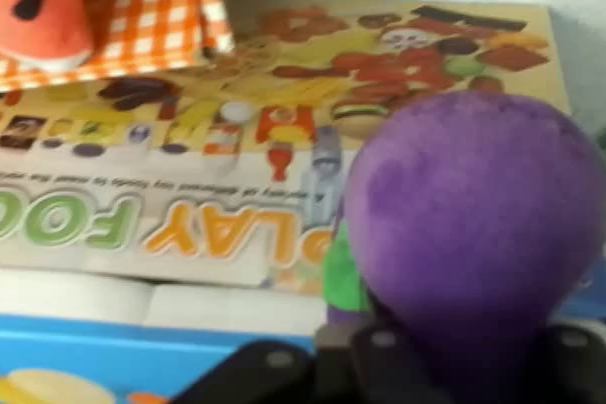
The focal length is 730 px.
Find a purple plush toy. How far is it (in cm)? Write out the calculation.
Position in the image: (478, 192)
Edge pixels: (413, 339), (530, 99)
Size in the image = √((530 - 413)² + (339 - 99)²) = 267 px
Actual size ≈ 4.7 cm
Depth = focal length × actual size / size in the image = 730 × 4.7 / 267 = 12.9 cm
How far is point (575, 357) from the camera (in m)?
0.121
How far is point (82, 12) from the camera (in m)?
0.215
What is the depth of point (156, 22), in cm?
22.6
